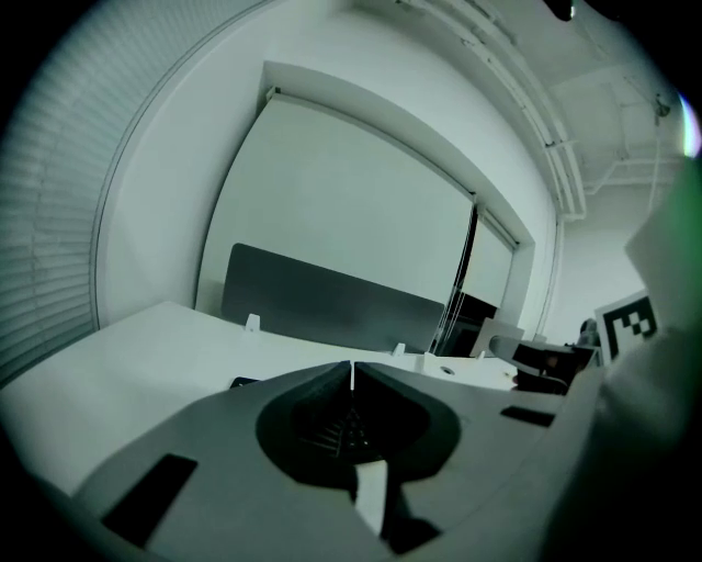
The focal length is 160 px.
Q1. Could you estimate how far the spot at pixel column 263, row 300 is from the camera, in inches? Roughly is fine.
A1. ~18in

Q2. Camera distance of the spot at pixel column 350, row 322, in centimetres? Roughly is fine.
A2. ~55cm

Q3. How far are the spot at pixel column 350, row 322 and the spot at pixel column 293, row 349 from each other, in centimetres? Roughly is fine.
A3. ~20cm

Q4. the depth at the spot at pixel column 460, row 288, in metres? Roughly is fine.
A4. ~1.01m

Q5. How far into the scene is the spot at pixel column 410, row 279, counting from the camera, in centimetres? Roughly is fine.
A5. ~82cm

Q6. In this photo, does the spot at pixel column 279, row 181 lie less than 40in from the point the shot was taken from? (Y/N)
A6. Y

